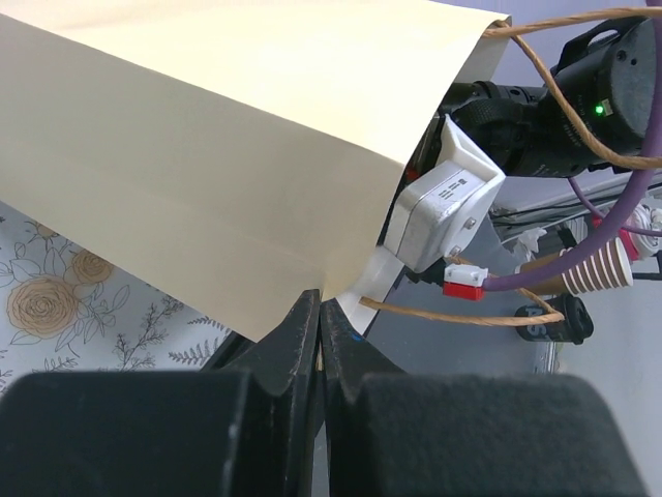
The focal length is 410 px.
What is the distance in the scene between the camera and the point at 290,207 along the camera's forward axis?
0.126m

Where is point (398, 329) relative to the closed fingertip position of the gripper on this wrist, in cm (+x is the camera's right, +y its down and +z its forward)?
(9.8, 8.1, 36.8)

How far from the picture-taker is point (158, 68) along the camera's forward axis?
122mm

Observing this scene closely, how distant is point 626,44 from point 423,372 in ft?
1.429

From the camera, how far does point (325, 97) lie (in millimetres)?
119

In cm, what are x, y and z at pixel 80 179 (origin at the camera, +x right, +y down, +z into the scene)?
(-9.6, -2.9, 15.9)

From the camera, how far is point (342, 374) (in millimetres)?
74

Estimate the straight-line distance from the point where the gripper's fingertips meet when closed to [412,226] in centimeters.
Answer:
6.3

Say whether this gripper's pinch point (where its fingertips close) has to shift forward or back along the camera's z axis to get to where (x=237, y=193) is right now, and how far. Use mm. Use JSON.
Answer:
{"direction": "back", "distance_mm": 19}

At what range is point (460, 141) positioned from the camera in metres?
0.197

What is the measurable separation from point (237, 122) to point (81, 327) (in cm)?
23.1

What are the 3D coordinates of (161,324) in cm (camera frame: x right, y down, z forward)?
(-12.6, 5.6, 31.6)

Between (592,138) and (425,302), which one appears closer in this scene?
(592,138)

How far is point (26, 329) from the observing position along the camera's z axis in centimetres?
25.6

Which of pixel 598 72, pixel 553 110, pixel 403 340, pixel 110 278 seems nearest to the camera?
pixel 598 72

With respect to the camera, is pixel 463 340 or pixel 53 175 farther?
pixel 463 340

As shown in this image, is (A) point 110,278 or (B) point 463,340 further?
(B) point 463,340

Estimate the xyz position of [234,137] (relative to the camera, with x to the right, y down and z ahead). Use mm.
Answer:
(-27, -34, 121)

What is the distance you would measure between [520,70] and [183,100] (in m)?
0.698

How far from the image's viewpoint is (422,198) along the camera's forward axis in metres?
0.176

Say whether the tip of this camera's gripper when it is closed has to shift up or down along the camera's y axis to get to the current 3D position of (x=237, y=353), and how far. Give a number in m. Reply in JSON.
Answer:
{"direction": "down", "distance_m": 0.071}

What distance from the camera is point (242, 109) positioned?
11.6 cm

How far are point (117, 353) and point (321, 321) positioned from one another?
0.235 meters

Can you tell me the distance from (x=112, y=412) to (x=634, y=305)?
2984 millimetres

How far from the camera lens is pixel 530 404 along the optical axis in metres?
0.032

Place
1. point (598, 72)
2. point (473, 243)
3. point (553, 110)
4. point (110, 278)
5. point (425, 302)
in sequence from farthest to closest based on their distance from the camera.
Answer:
point (473, 243)
point (425, 302)
point (110, 278)
point (553, 110)
point (598, 72)

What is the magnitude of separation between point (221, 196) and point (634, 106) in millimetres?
184
